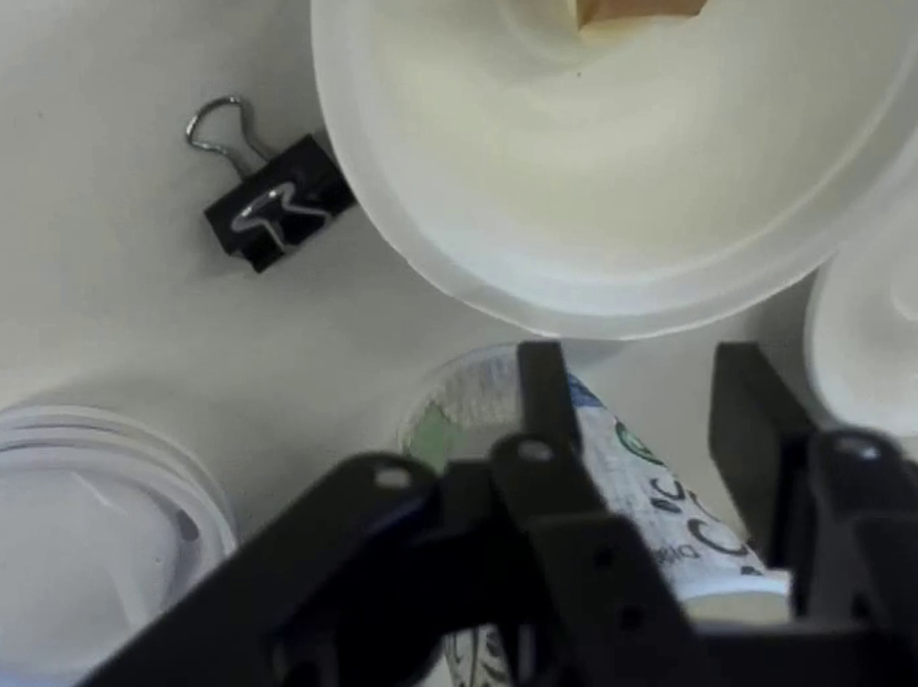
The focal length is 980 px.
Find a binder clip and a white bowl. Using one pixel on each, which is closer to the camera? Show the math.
Binder clip: pixel (289, 195), depth ≈ 21.3 cm
White bowl: pixel (616, 184), depth ≈ 24.2 cm
Comparison: 21.3 < 24.2
Closer: binder clip
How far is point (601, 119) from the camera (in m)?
0.251
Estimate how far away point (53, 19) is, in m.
0.207
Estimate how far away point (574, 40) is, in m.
0.240
